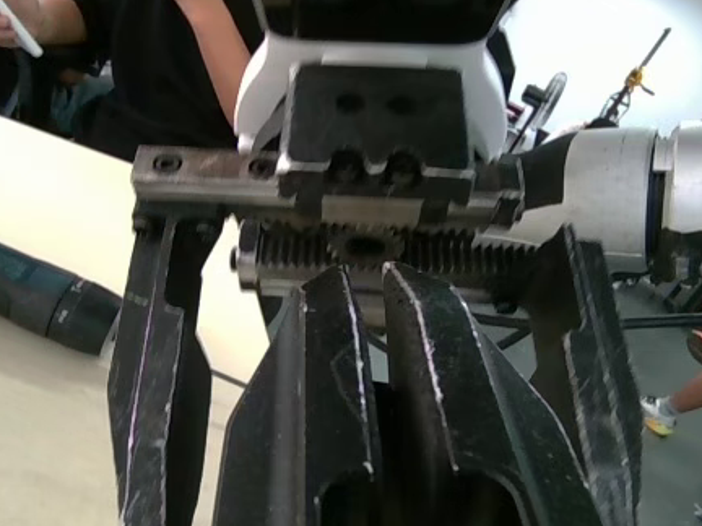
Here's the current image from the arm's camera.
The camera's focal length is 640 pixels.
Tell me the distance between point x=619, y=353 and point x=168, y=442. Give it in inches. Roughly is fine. 3
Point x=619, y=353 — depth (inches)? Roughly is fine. 4
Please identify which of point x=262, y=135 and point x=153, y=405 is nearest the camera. point x=153, y=405
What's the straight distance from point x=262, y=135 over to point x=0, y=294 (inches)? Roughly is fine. 11
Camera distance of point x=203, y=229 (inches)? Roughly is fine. 5
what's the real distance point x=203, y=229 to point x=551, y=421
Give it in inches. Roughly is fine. 3
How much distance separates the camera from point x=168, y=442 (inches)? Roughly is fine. 4
